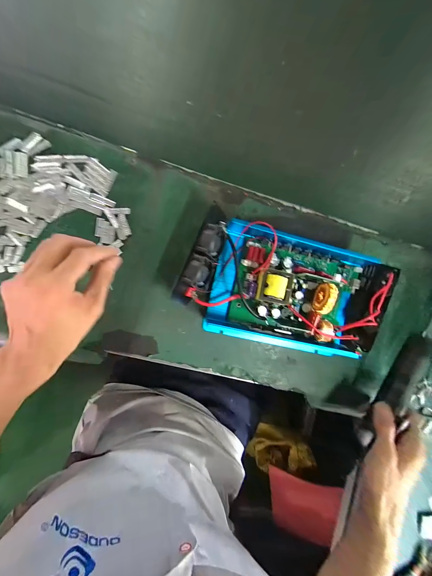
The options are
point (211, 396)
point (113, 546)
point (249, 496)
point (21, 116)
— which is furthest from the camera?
point (249, 496)

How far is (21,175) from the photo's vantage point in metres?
0.293

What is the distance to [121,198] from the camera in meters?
0.313

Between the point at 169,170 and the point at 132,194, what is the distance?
65 mm

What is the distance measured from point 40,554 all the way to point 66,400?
107.3 cm

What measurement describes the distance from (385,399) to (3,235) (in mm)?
563

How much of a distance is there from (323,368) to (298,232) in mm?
243

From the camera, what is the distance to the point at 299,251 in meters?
0.321

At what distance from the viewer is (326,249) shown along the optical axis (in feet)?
1.048

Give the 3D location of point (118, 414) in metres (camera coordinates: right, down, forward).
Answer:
(-0.164, 0.213, 0.377)

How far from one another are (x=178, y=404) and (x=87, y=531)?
0.223 metres

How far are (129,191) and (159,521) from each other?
0.399 m

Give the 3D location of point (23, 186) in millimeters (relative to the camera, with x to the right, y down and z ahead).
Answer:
(-253, -133, 295)

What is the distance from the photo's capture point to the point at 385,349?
363 mm

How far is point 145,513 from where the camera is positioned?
248 millimetres

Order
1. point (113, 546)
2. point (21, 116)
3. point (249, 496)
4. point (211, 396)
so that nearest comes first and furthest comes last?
point (113, 546)
point (21, 116)
point (211, 396)
point (249, 496)

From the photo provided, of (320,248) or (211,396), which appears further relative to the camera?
(211,396)

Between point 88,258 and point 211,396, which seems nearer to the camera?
point 88,258

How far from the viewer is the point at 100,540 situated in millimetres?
204

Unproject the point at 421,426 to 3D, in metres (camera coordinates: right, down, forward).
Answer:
(0.329, 0.222, 0.358)

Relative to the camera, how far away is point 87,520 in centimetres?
21.3

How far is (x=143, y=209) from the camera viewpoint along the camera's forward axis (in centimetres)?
31.8

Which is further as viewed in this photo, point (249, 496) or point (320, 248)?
point (249, 496)
